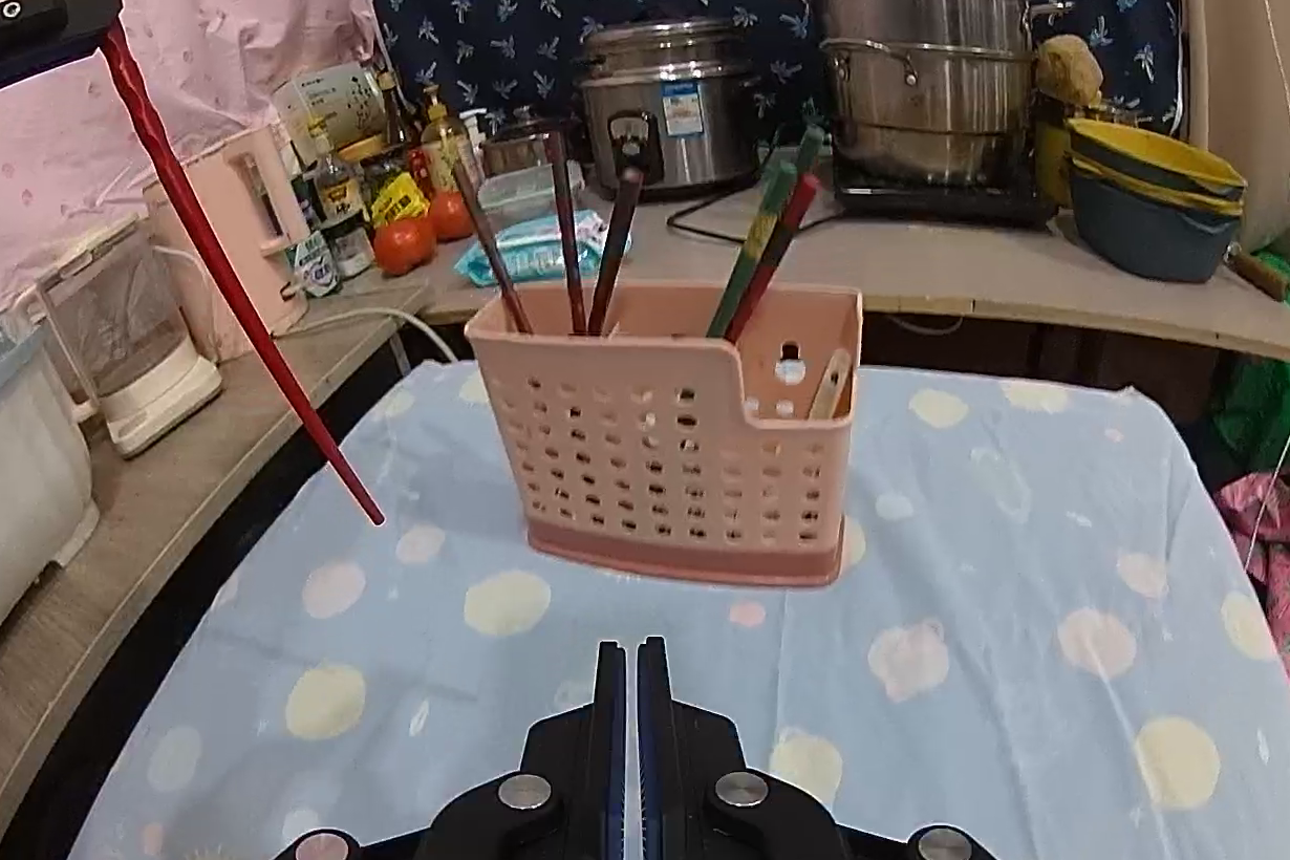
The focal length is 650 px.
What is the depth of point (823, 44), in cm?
60.8
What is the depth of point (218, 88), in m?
0.694
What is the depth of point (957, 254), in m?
0.593
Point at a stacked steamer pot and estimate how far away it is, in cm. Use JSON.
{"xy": [924, 59], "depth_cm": 53.1}
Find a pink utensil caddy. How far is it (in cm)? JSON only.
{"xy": [660, 448], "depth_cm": 30.6}
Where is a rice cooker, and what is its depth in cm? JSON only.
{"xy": [666, 102], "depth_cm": 72.6}
